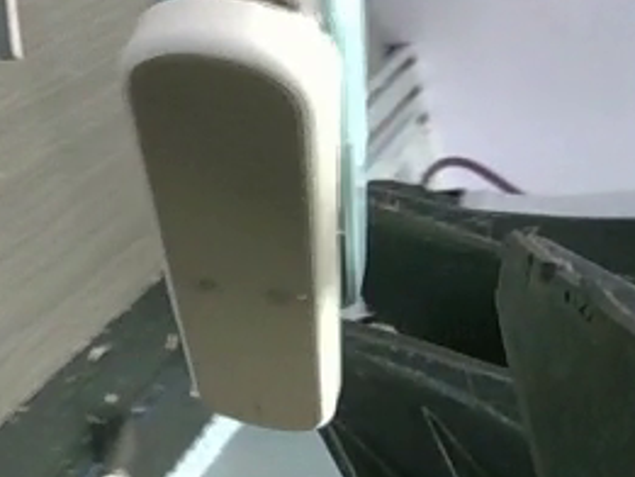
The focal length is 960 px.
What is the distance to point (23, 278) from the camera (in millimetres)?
466

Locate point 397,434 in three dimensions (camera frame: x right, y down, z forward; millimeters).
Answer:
(17, 42, 214)

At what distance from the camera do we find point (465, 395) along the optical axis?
19.6cm

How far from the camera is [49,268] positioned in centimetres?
48.4

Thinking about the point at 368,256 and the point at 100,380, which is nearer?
the point at 368,256

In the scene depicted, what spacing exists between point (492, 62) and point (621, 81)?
11.1 centimetres

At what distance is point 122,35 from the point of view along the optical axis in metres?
0.531

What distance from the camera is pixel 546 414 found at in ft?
0.426

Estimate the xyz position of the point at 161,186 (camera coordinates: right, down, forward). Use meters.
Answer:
(-0.023, -0.008, 0.141)

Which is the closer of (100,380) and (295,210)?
(295,210)

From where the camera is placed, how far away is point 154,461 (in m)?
0.560

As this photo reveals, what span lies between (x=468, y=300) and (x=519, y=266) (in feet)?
0.319

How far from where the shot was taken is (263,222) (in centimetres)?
14.4

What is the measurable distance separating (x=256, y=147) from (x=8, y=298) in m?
0.360

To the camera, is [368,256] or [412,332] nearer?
[368,256]

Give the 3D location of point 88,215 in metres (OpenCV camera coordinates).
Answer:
(-0.123, -0.013, 0.509)

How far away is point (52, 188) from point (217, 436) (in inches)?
8.42

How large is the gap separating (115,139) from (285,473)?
0.965ft

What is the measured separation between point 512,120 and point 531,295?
2.539 ft

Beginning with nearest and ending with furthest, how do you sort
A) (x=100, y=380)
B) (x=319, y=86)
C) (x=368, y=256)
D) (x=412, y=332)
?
(x=319, y=86) → (x=368, y=256) → (x=412, y=332) → (x=100, y=380)

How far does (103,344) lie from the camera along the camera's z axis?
20.54 inches

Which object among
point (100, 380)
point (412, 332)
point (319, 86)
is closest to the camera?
point (319, 86)

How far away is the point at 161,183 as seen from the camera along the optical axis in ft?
0.461
